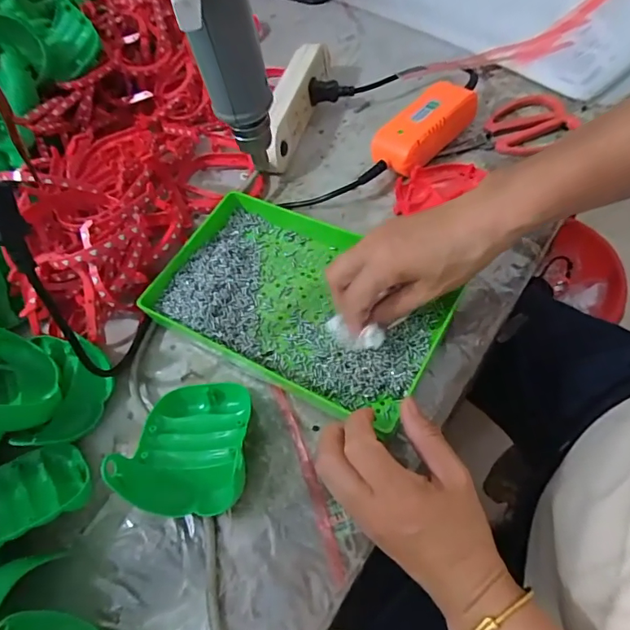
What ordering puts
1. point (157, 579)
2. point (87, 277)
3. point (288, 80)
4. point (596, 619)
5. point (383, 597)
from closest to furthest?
point (596, 619), point (157, 579), point (87, 277), point (383, 597), point (288, 80)

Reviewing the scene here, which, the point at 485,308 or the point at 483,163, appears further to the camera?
the point at 483,163

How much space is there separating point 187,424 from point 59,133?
387 millimetres

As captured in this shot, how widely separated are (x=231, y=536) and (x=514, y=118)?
48.6 cm

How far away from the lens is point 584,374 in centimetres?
46.8

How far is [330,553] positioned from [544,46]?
57.8 centimetres

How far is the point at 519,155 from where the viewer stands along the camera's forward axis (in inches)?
18.45

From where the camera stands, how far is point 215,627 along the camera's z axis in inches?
11.76

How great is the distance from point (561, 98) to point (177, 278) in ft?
1.482

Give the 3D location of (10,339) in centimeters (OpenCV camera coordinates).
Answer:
(-24.9, 2.0, 37.9)

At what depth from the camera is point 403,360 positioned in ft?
1.180

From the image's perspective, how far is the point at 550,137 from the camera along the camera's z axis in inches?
18.66

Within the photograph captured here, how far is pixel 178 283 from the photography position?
0.418 m

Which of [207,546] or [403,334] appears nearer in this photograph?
[207,546]

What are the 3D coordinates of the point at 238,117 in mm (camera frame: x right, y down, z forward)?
(-40, -105, 246)

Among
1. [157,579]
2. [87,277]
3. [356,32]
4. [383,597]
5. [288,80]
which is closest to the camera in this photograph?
[157,579]

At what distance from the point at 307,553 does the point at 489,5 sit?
28.21 inches

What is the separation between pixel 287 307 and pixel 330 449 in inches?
5.73

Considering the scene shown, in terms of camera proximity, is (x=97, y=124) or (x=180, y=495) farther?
(x=97, y=124)

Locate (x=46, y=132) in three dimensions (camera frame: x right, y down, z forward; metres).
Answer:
(-0.287, -0.195, 0.495)

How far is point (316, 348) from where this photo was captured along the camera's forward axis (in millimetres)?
378

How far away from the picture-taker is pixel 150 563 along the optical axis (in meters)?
0.325

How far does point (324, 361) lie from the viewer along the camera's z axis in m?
0.370
